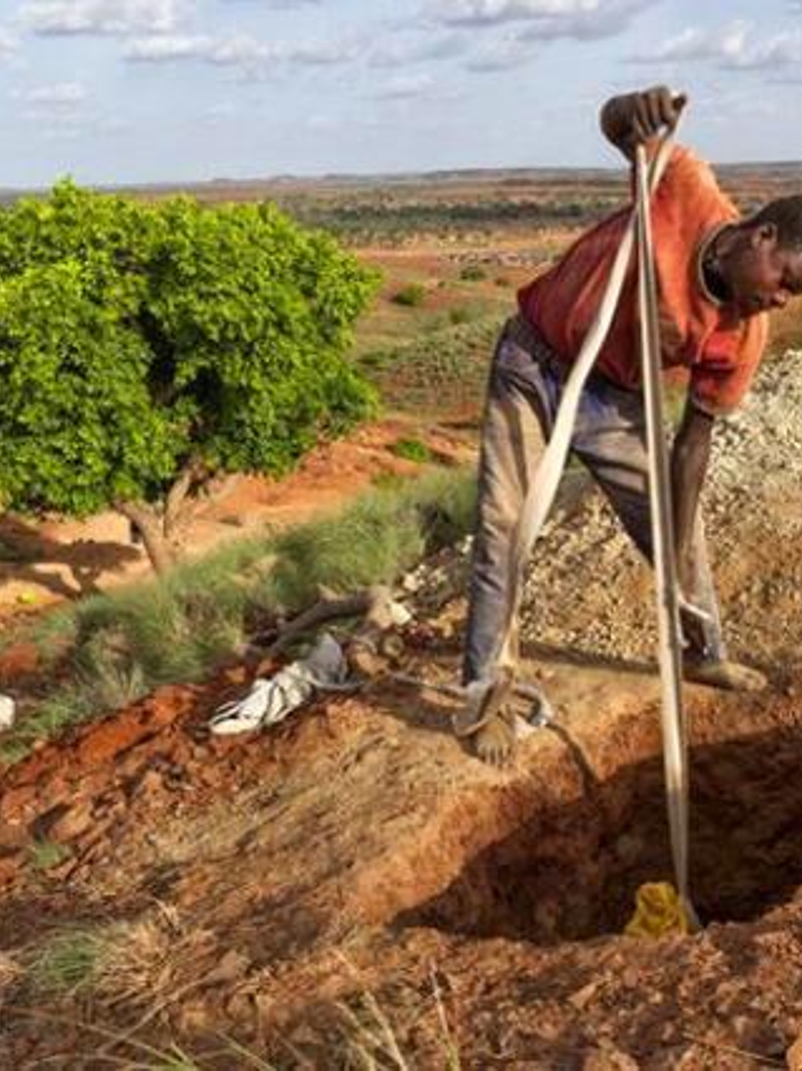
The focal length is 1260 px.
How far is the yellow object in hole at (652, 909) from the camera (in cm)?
320.5
